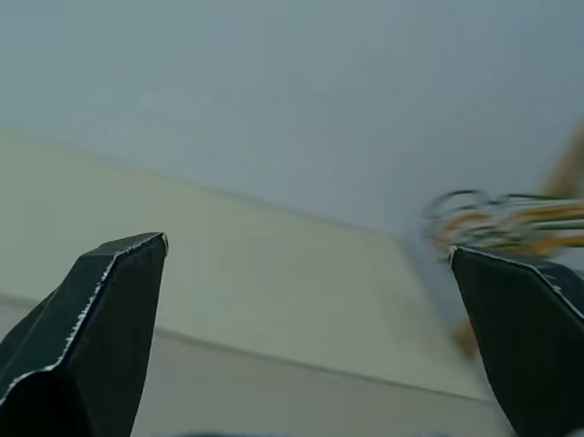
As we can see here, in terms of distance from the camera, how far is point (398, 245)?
0.881 meters

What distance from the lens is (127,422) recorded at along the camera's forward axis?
7.7cm

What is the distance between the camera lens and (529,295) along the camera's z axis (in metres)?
0.077

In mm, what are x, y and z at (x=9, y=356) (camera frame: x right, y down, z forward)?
(-38, 18, 60)

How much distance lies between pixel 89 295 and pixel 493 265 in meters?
0.073

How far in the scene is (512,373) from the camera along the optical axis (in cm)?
8.0

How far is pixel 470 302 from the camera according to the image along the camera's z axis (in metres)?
0.100

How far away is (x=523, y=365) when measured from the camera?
7.7cm

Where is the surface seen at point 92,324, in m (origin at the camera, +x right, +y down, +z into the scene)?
(-0.028, 0.015, 0.063)

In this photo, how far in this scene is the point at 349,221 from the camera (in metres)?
0.849

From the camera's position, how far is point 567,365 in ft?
0.222

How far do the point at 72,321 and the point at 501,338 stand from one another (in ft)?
0.237

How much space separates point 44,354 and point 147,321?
3.2 centimetres

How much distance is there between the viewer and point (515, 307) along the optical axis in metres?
0.080

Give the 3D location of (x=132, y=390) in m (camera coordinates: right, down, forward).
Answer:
(-0.028, 0.030, 0.080)
